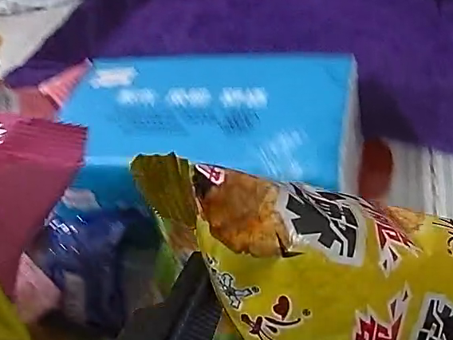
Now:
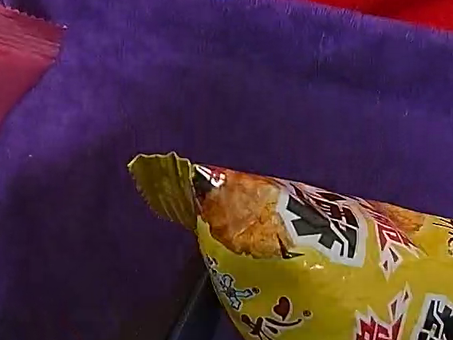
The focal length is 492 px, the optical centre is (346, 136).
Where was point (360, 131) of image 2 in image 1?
out of view
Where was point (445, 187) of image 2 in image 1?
out of view
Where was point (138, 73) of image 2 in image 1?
out of view
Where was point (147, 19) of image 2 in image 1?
out of view
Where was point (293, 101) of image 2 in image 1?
out of view
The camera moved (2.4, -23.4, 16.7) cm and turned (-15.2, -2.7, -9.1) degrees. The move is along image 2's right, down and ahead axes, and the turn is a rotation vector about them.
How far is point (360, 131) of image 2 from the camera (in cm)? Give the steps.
Match in image 1: out of view, so can't triangulate
Estimated depth ≈ 20.5 cm
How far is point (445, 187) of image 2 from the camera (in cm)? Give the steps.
Match in image 1: out of view, so can't triangulate
Estimated depth ≈ 19.1 cm
